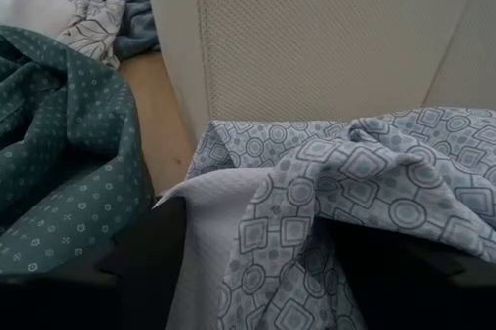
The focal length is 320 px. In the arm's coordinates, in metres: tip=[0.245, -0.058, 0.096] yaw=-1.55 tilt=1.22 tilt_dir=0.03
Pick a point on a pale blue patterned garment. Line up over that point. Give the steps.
Pale blue patterned garment: pixel (424, 173)
Where the gripper would land: (260, 207)
Gap right in the image: about 0.032 m
Gap up in the image: about -0.023 m (measured parallel to the ground, though from here the point appears above the landing spot)
Image right, in the arm's axes = (cos(yaw), sin(yaw)) = (cos(-1.55), sin(-1.55)) = (0.021, -1.000)
Image up, in the arm's axes = (-sin(yaw), cos(yaw)) = (1.000, 0.021)
Move = gap right * image right + gap up * image up = 0.032 * (0.021, -1.000) + (-0.023) * (1.000, 0.021) = (-0.022, -0.032) m
New position = tip + move = (0.245, -0.058) + (-0.022, -0.032) = (0.223, -0.090) m
Distance to move = sqrt((-0.022)^2 + (-0.032)^2) = 0.039 m
Already lined up (within 0.02 m)? 0.039 >= 0.02, so no
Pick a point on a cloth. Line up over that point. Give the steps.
Cloth: pixel (29, 185)
Where the gripper would land: (260, 207)
Gap right in the image: about -0.128 m
Gap up in the image: about 0.056 m
Image right, in the arm's axes = (cos(yaw), sin(yaw)) = (cos(-1.55), sin(-1.55)) = (0.021, -1.000)
Image up, in the arm's axes = (-sin(yaw), cos(yaw)) = (1.000, 0.021)
Move = gap right * image right + gap up * image up = -0.128 * (0.021, -1.000) + 0.056 * (1.000, 0.021) = (0.053, 0.129) m
New position = tip + move = (0.245, -0.058) + (0.053, 0.129) = (0.298, 0.071) m
Distance to move = sqrt(0.053^2 + 0.129^2) = 0.139 m
Already lined up (within 0.02 m)? 0.139 >= 0.02, so no
